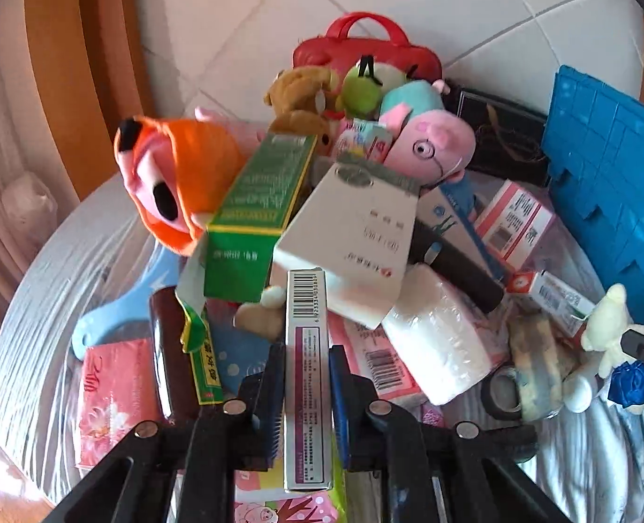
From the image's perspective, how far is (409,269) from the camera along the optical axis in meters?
0.188

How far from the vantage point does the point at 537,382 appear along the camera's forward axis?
0.587 ft

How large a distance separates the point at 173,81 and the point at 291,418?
0.956m

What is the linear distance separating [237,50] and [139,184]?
2.215 ft

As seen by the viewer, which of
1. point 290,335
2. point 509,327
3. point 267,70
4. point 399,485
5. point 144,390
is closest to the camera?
point 399,485

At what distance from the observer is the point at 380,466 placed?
6.3 centimetres

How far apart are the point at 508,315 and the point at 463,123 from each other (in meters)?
0.226

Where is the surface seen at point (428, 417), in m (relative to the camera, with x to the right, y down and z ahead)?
(0.089, 0.125, 0.200)

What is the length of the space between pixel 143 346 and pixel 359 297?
0.570 feet

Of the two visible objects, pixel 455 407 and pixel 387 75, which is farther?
pixel 387 75

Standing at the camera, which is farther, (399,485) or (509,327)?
(509,327)

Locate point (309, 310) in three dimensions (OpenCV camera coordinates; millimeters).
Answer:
(-6, 22, 128)

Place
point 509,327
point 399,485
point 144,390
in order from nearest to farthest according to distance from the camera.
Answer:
1. point 399,485
2. point 144,390
3. point 509,327

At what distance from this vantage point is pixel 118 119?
0.655 meters

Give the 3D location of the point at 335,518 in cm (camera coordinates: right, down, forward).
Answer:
(1.2, 16.6, 13.2)

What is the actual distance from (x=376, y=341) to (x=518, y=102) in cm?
75.7

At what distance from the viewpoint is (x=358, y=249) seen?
16.5cm

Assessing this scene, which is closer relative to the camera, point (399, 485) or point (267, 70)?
point (399, 485)

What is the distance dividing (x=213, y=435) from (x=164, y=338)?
0.470ft

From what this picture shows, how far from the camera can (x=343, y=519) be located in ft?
0.435

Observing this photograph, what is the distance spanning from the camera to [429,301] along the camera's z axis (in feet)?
0.569

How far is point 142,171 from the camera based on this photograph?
0.174 m

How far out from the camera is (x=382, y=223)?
0.603 ft
